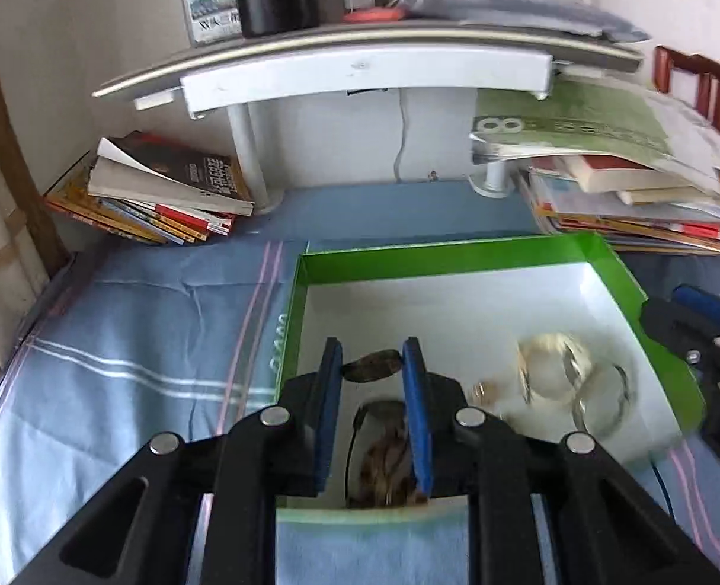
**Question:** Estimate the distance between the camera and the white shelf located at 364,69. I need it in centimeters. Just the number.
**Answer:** 19.2

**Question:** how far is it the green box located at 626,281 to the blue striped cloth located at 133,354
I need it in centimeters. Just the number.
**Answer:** 46.4

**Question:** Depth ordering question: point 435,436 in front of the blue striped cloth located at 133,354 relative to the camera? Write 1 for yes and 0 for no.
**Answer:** 1

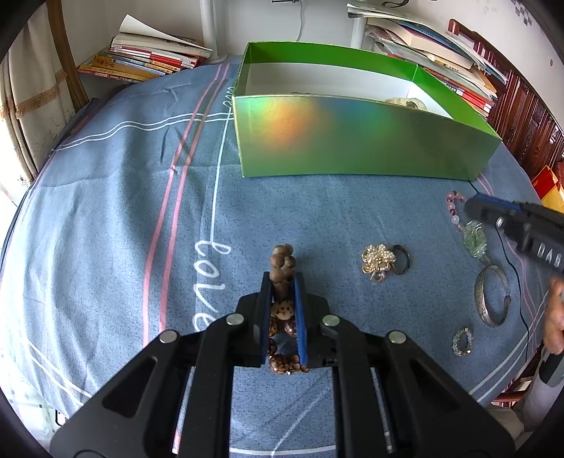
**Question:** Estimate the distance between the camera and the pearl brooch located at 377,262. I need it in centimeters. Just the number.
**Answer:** 12.6

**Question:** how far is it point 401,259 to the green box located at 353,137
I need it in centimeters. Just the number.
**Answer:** 9.6

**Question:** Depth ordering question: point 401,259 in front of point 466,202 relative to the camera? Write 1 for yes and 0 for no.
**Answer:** 1

